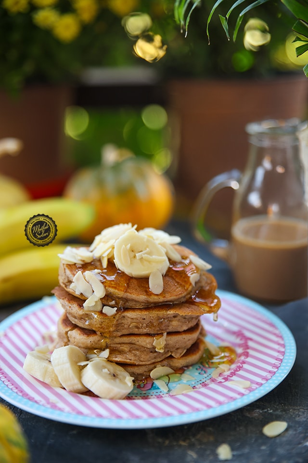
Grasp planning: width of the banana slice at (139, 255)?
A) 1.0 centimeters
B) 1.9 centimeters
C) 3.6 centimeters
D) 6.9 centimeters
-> C
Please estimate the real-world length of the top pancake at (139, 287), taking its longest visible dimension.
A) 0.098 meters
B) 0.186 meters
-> A
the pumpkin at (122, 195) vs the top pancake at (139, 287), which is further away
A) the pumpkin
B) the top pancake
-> A
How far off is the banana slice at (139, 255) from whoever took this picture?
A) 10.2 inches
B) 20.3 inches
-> B
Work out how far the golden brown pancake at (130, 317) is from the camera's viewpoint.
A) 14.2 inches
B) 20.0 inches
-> B
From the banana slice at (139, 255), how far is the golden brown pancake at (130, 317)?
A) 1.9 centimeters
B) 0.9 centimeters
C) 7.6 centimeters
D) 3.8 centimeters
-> D
